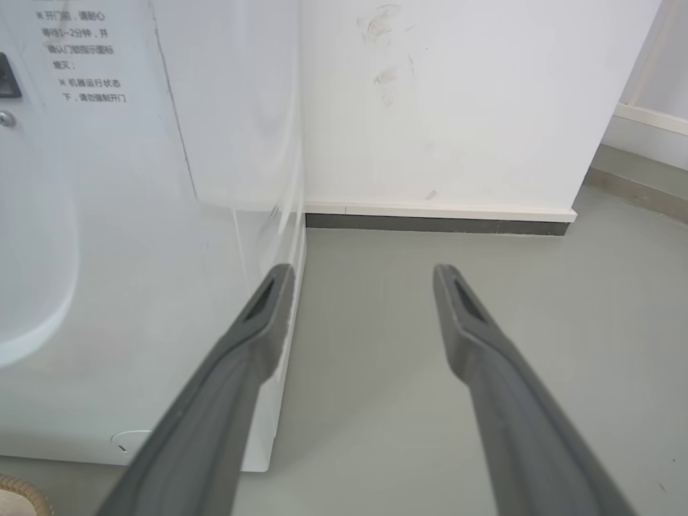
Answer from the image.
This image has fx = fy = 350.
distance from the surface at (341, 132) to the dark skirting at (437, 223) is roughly 33.2 centimetres
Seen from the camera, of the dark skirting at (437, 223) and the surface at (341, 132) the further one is the dark skirting at (437, 223).
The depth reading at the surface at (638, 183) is 106.7 centimetres.
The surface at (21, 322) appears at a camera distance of 29.7 centimetres.
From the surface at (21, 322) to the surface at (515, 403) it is 38.0 centimetres.
